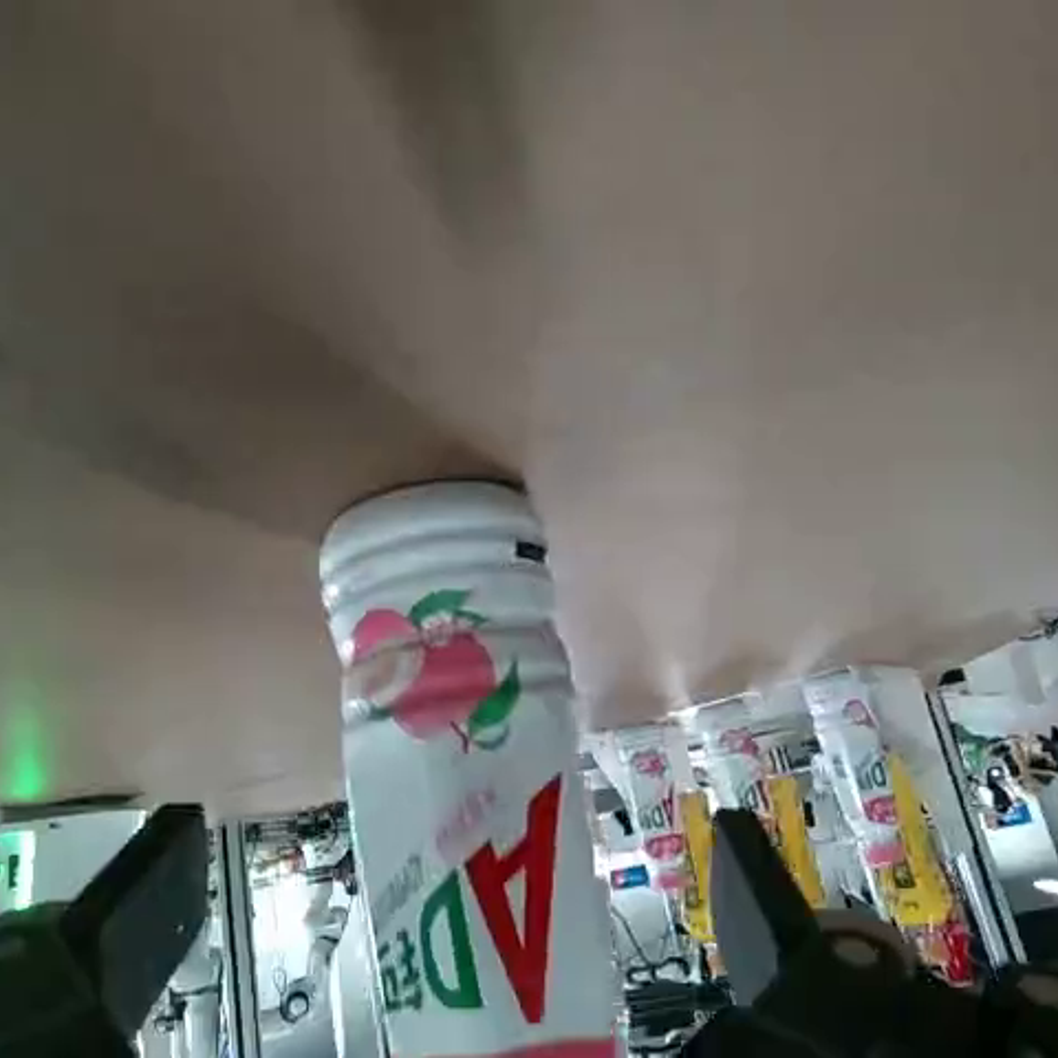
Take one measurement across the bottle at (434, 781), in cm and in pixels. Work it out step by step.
True size: about 5.8 cm
Edges: (346, 793), (575, 762)
Size in the image = sqrt((575 - 346)^2 + (793 - 762)^2) = 231 px
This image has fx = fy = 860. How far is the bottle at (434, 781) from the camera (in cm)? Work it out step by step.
Depth = focal length * true size / size in the image = 860 * 5.8 / 231 = 21.6 cm
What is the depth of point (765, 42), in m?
0.108
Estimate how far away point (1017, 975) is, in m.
0.093
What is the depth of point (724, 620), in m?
0.501
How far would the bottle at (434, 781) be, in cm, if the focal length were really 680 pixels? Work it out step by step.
Depth = focal length * true size / size in the image = 680 * 5.8 / 231 = 17.1 cm
